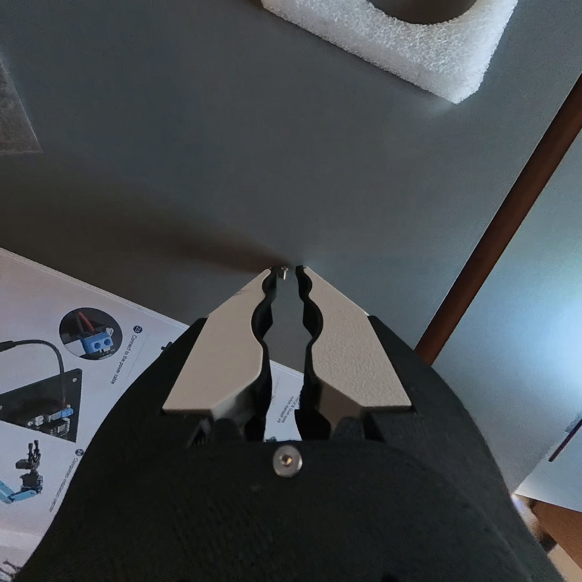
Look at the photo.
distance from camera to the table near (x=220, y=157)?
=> Around 136 millimeters
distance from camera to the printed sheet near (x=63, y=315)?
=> Around 148 millimeters
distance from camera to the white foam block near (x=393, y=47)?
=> Around 118 millimeters
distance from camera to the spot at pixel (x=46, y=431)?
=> Around 162 millimeters
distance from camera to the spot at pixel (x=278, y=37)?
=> Around 124 millimeters
